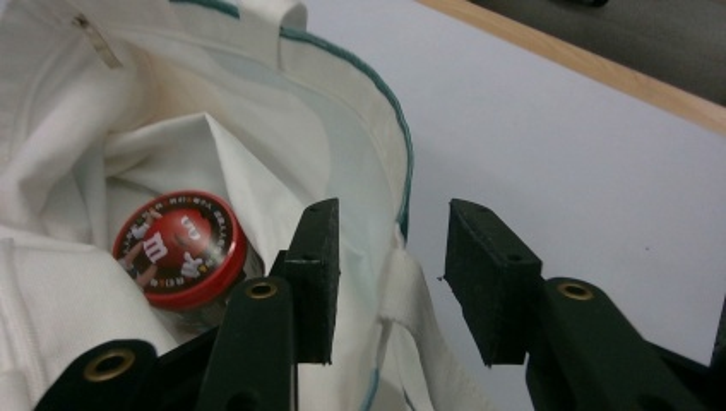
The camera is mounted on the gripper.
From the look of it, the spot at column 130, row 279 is 17.9cm from the camera.
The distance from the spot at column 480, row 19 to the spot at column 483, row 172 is 26.4cm.
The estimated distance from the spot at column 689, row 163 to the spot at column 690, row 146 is 2.3cm.
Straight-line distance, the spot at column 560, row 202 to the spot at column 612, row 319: 26.9cm.
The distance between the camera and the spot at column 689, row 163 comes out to 32.9cm.
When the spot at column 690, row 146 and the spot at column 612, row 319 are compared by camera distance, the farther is the spot at column 690, row 146.
